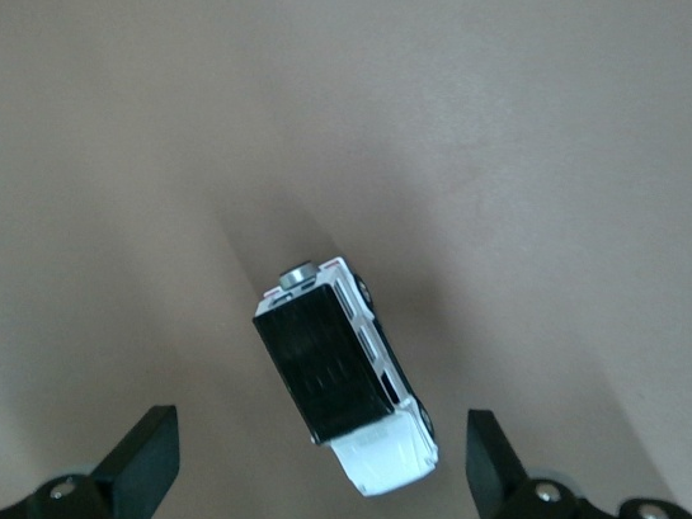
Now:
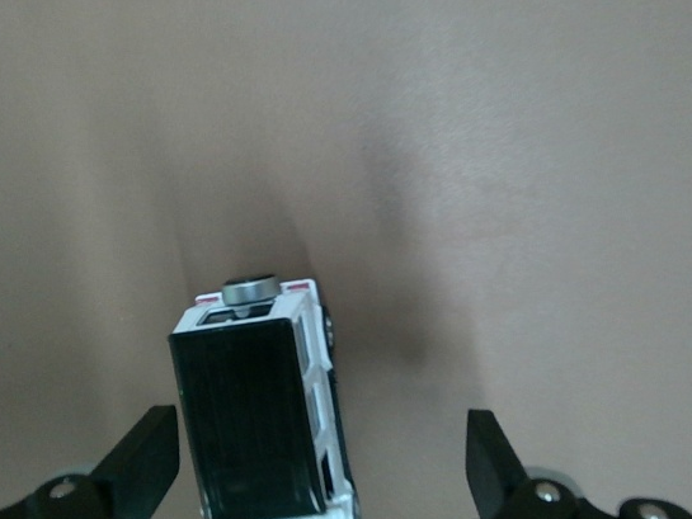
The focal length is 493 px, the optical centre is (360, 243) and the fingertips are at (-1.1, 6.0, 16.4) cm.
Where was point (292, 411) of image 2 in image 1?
[348, 345]
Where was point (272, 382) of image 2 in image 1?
[328, 325]
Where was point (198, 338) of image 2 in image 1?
[272, 315]
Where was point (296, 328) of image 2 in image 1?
[335, 289]
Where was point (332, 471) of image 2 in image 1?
[393, 385]
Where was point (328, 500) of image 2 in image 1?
[395, 404]
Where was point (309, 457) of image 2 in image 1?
[370, 375]
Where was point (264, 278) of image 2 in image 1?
[305, 264]
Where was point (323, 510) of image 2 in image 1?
[392, 411]
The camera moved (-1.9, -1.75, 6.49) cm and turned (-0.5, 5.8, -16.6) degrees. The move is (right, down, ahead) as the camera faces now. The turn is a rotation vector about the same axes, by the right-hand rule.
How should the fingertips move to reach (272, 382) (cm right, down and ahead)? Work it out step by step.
Match in image 1: (328, 325)
Lens distortion: small
Without the rotation = (328, 325) rotated by (0.5, -5.8, 16.6) degrees = (256, 302)
Parallax in y = 302 - 382 = -80 px
Pixels from centre = 302 - 243 = 59 px
Depth = (focal length × move down - pixels from centre × move ahead) / parallax = (493 × (-1.75) - 59 × 6.49) / (-80) = (-862.75 - 382.91) / (-80) = -1245.66 / (-80) = 15.6 cm
Right of the camera = (x - centre x) × depth / focal length = (272 - 360) × 15.6 / 493 = -2.8 cm
Down from the camera = (y - centre y) × depth / focal length = (382 - 243) × 15.6 / 493 = 4.4 cm
From the fingertips = (right, down, depth) - fingertips = (-2.8, 4.4, 15.6) - (-1.1, 6.0, 16.4) = (-1.7, -1.6, -0.8) cm
If I closed now, would that point be between the fingertips? maybe
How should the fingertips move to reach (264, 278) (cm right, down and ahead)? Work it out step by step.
Match in image 1: (305, 264)
Lens distortion: small
Without the rotation = (305, 264) rotated by (0.5, -5.8, 16.6) degrees = (251, 236)
Parallax in y = 236 - 278 = -42 px
Pixels from centre = 236 - 243 = -7 px
Depth = (focal length × move down - pixels from centre × move ahead) / parallax = (493 × (-1.75) - (-7) × 6.49) / (-42) = (-862.75 - (-45.43)) / (-42) = -817.32 / (-42) = 19.5 cm
Right of the camera = (x - centre x) × depth / focal length = (264 - 360) × 19.5 / 493 = -3.8 cm
Down from the camera = (y - centre y) × depth / focal length = (278 - 243) × 19.5 / 493 = 1.4 cm
From the fingertips = (right, down, depth) - fingertips = (-3.8, 1.4, 19.5) - (-1.1, 6.0, 16.4) = (-2.7, -4.6, 3.1) cm
If I closed now, would that point be between the fingertips? no
